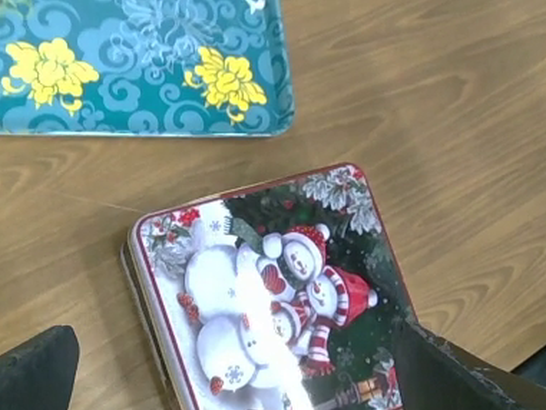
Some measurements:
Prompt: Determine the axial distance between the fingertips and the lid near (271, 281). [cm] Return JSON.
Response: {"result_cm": 13.8}

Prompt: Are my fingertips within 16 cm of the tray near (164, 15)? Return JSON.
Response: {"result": false}

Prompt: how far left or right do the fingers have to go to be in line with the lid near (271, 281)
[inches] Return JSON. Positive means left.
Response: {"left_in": -0.9}

